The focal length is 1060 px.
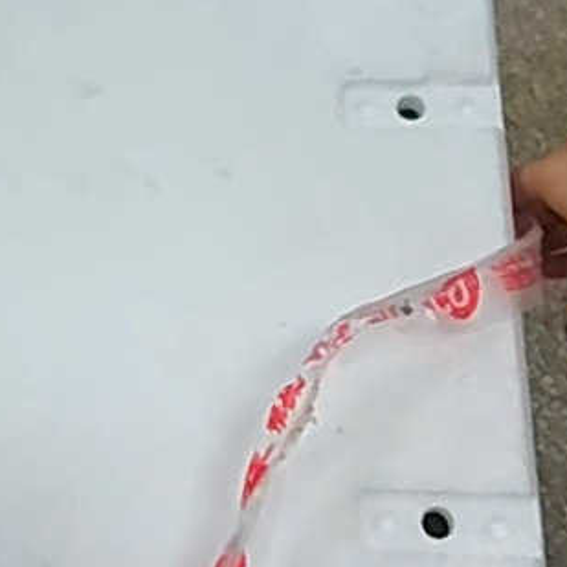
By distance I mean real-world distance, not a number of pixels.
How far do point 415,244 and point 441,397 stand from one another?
0.08m

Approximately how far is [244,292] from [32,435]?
0.13 metres

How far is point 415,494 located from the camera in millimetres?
500

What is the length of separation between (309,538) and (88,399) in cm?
12.6

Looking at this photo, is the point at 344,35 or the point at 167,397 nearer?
the point at 167,397

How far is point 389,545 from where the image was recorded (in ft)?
1.61

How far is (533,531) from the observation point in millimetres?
494

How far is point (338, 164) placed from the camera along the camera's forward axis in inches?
22.07

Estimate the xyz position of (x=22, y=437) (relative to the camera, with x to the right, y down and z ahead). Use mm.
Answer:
(-125, 74, 500)

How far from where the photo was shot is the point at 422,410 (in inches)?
20.04

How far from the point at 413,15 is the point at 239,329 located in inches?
7.91

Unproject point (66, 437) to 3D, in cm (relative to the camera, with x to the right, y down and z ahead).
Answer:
(-10.4, 7.4, 50.2)

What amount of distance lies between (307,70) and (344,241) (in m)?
0.10

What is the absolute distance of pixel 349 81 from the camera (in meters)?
0.57

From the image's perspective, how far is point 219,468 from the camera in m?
0.50

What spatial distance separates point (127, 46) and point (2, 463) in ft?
0.76

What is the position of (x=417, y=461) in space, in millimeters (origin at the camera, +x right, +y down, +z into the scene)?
(64, 85, 504)

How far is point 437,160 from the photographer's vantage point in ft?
1.84

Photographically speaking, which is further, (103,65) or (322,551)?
(103,65)

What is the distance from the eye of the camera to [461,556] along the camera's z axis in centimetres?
49.1
